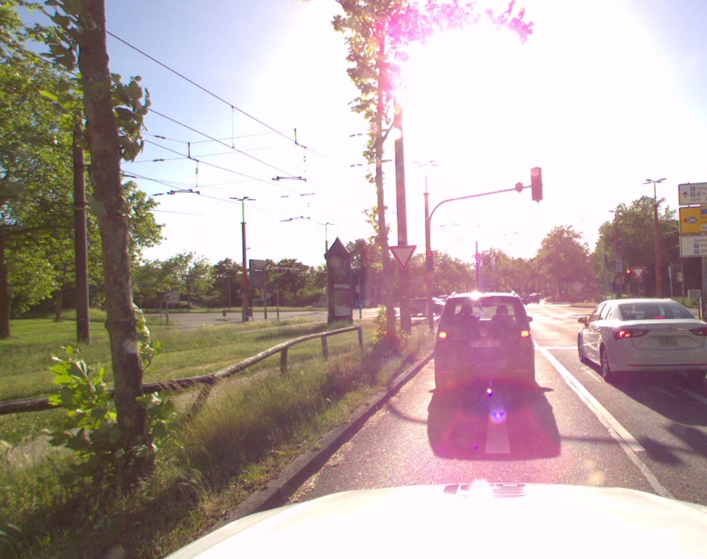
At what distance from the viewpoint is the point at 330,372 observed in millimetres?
8045

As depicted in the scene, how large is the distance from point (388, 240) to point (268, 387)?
6670mm

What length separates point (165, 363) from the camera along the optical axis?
1348 centimetres

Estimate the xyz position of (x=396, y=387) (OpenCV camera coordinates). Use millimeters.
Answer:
(738, 1730, 8111)

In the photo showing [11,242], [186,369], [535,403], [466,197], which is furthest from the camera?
[11,242]

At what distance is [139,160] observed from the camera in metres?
4.50

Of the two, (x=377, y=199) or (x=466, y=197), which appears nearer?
(x=377, y=199)

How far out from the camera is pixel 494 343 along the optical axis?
783 cm

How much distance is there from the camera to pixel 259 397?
6.55 meters

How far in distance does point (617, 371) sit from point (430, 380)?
3.42 meters

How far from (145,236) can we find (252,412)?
30.3 metres

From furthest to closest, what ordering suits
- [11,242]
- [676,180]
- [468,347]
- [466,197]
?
[11,242]
[676,180]
[466,197]
[468,347]

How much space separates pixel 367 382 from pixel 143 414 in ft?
14.6

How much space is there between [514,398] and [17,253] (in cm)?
3707

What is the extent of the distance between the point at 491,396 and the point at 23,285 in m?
39.1

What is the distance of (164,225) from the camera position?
116 ft

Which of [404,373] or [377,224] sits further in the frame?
[377,224]

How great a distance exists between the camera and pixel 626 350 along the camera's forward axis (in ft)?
24.1

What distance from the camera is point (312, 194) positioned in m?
23.3

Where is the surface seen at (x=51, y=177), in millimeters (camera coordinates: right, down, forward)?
(-12325, -4252, 25418)

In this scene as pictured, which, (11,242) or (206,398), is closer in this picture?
(206,398)

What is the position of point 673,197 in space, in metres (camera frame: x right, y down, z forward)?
(14.08, -3.66, 19.51)

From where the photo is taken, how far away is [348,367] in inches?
350
